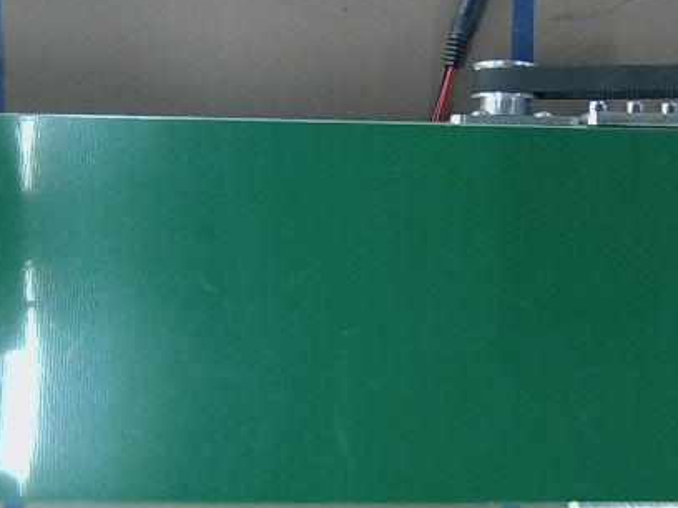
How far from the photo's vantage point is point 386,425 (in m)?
0.301

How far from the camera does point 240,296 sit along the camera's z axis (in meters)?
0.301

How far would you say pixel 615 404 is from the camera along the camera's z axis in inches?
11.81

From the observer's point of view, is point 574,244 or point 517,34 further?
point 517,34

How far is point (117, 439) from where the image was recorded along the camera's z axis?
30.4 cm

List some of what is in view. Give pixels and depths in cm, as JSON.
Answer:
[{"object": "belt", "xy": [321, 311], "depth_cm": 30.0}]

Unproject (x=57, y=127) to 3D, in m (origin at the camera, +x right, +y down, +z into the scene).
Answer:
(-0.105, -0.047, 0.299)

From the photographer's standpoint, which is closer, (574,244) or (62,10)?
(574,244)

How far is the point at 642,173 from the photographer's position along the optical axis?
29.5cm

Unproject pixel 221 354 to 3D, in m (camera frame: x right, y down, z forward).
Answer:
(-0.046, 0.039, 0.302)

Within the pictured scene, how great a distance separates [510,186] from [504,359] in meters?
0.068

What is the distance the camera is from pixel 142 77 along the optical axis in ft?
1.188

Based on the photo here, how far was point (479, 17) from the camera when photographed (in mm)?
357

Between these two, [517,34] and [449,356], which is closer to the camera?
[449,356]

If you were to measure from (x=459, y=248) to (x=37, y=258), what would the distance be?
161mm

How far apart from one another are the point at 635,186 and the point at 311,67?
0.155 metres

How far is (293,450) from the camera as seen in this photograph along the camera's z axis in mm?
302

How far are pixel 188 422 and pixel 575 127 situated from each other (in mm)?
189
